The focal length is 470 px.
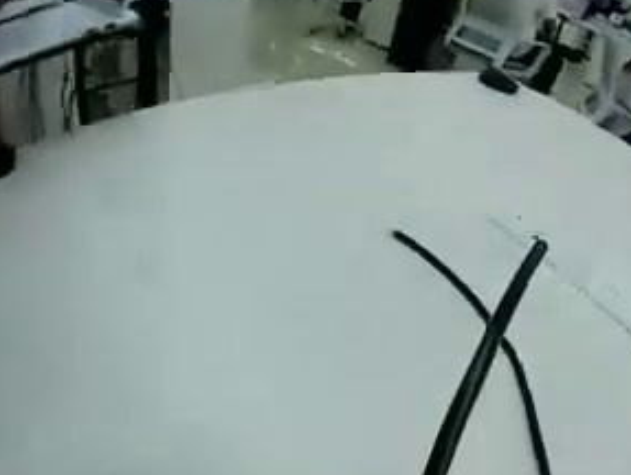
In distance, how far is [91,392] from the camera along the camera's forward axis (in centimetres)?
27.8

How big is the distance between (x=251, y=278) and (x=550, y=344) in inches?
9.87

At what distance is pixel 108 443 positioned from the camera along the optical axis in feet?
0.815

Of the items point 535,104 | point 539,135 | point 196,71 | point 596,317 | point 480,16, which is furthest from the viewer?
point 480,16

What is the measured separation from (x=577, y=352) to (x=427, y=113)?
1.637 feet

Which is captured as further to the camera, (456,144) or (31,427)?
(456,144)

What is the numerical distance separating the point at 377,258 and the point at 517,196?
238mm

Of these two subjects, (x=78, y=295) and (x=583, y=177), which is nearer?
(x=78, y=295)

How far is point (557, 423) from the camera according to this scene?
27.2 centimetres

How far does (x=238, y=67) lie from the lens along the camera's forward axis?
2.255m

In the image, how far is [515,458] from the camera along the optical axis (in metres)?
0.251

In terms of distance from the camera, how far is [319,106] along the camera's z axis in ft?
2.282

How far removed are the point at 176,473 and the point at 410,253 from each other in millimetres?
275

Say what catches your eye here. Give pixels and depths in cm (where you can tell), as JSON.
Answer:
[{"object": "black cable", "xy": [475, 372]}, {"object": "white table", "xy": [155, 344], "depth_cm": 31.5}]

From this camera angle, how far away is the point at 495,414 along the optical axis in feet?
0.916

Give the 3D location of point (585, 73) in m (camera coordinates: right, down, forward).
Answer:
(2.590, -1.802, 3.946)

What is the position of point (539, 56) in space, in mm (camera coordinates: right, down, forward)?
(1251, -1145, 2401)

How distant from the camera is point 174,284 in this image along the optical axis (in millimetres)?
365
